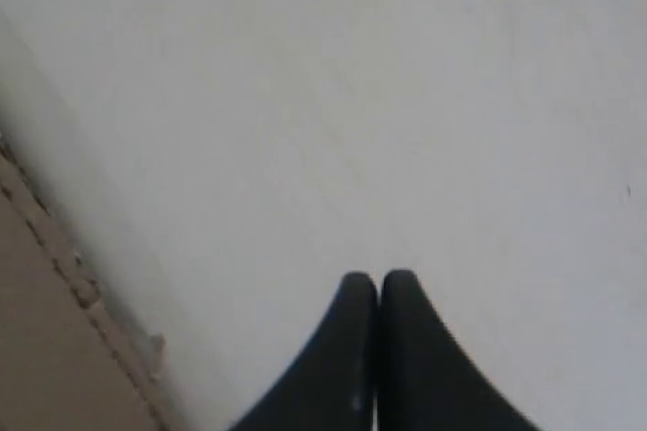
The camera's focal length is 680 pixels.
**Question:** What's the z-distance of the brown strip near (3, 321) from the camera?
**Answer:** The brown strip near (3, 321) is at a depth of 23.7 centimetres.

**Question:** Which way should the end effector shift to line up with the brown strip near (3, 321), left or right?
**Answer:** To reach the brown strip near (3, 321), the hand has to go left.

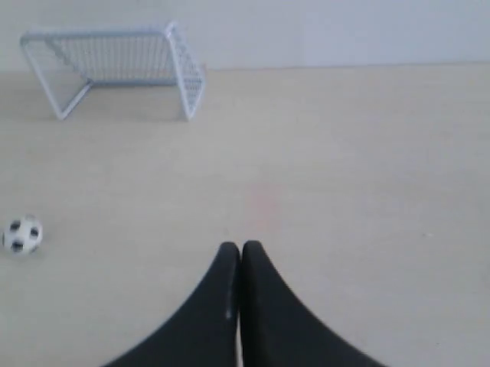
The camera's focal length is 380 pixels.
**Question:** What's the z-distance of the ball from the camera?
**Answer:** The ball is at a depth of 39.5 centimetres.

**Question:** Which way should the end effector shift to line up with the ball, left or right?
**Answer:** To reach the ball, the hand has to go left.

